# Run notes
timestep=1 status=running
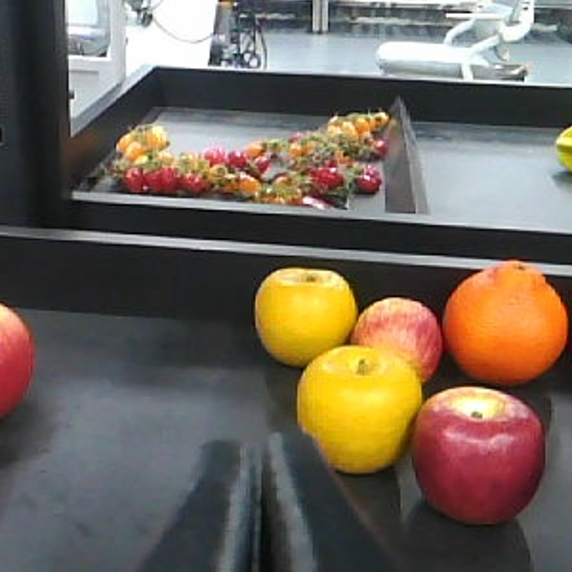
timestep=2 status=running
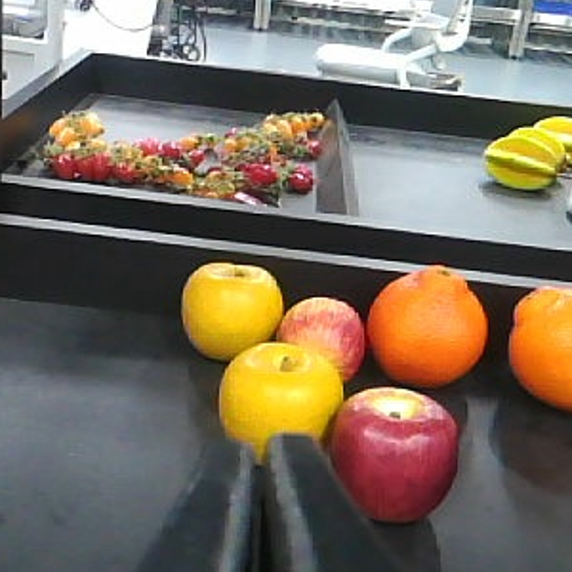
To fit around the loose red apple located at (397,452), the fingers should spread 7.8 cm.
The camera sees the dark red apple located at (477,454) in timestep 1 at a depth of 55.1 cm.
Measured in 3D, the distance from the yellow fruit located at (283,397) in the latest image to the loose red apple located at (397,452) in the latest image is 8.3 cm.
